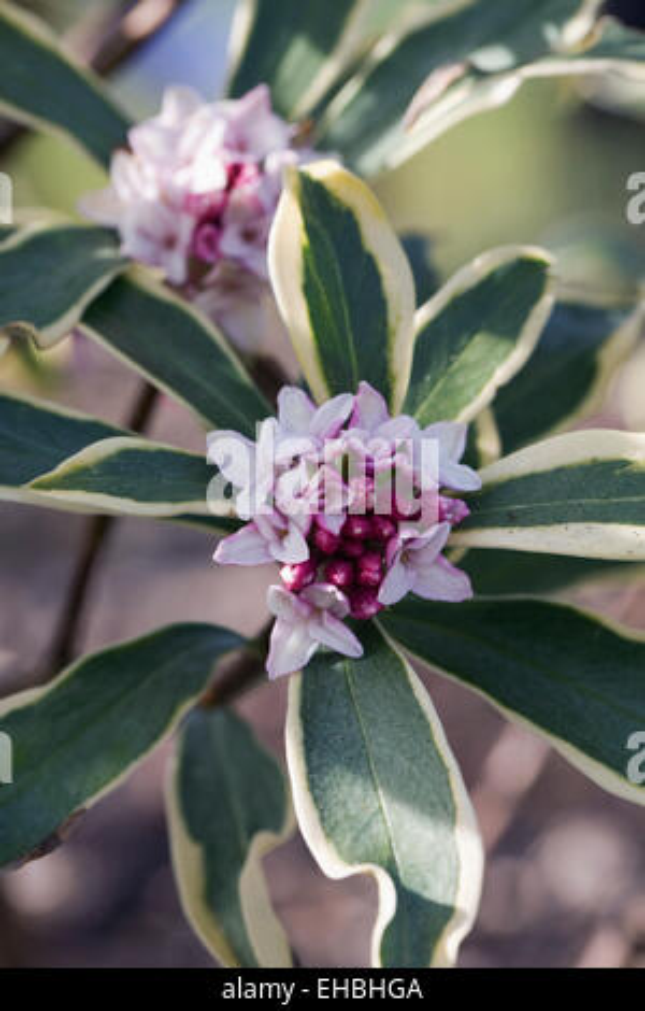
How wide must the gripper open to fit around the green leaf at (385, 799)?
2.1 cm.
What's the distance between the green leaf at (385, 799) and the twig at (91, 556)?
12.1 cm.
